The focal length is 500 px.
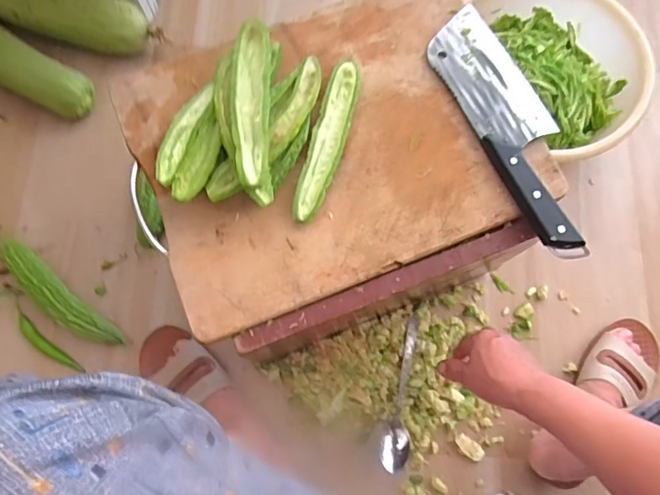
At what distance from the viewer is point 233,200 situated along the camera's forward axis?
494 millimetres

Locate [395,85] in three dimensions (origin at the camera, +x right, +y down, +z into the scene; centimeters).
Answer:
(6.8, -17.1, 52.9)

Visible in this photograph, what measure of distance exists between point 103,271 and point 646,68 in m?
0.80

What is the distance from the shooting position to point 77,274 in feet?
2.33

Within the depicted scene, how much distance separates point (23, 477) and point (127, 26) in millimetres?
695

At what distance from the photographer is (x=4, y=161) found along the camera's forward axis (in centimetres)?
74.5

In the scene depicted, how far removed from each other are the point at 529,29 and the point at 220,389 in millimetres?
675

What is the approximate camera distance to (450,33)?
53.9 centimetres

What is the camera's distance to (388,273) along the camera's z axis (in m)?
0.49

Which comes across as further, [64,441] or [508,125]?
[508,125]

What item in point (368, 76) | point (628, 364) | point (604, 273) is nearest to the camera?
point (368, 76)

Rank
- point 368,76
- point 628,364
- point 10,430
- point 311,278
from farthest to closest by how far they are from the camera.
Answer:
point 628,364, point 368,76, point 311,278, point 10,430

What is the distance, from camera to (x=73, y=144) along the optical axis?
75.5 cm

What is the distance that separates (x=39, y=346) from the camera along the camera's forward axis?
0.68m

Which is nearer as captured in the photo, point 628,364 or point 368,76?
point 368,76

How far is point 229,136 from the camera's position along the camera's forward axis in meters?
0.46

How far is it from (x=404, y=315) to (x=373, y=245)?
0.23 metres

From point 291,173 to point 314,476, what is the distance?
0.39 meters

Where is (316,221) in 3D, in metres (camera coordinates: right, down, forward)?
(-0.013, -0.025, 0.492)

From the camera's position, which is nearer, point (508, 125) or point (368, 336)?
point (508, 125)

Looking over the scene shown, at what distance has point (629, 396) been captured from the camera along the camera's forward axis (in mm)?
619

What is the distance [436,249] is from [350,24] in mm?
263

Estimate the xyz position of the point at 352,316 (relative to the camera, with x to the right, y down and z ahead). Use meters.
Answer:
(0.030, 0.092, 0.672)
